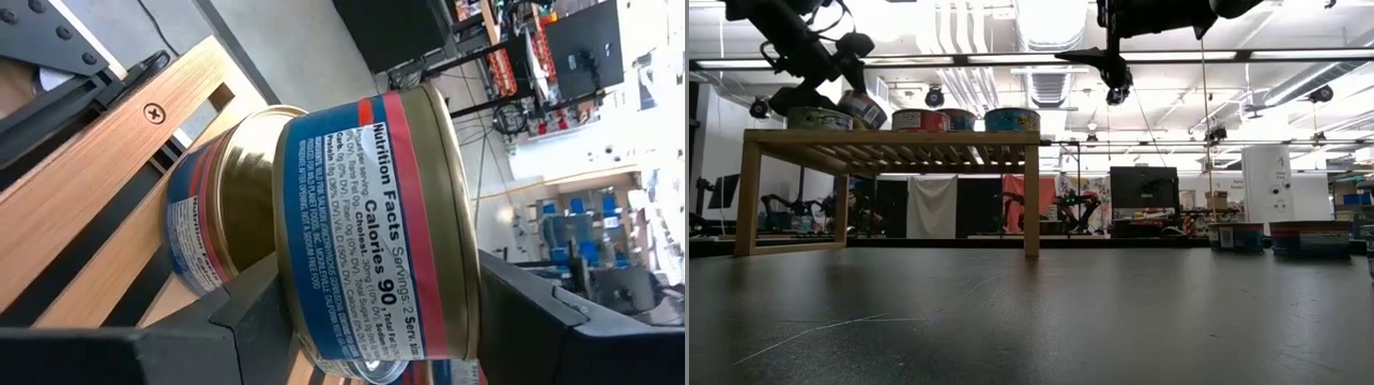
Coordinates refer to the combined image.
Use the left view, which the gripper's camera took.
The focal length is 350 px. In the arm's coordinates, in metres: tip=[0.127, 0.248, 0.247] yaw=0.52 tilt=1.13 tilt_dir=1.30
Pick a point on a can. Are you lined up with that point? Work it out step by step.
Can: at (369, 229)
Going straight down, the gripper lands at: (213, 273)
Error right in the image ≈ -0.030 m (measured parallel to the ground, though from here the point appears right of the landing spot)
Error up in the image ≈ 0.001 m
Image right, in the arm's axes = (cos(yaw), sin(yaw)) = (cos(0.52), sin(0.52)) = (0.868, 0.497)
Image up, in the arm's axes = (-sin(yaw), cos(yaw)) = (-0.497, 0.868)
Move = error right * image right + error up * image up = -0.030 * (0.868, 0.497) + 0.001 * (-0.497, 0.868) = (-0.027, -0.014) m
Target = tip + move = (0.127, 0.248) + (-0.027, -0.014) = (0.100, 0.234) m
Length of the move = sqrt((-0.027)^2 + (-0.014)^2) = 0.030 m
Lined up (within 0.02 m)? 0.030 >= 0.02, so no
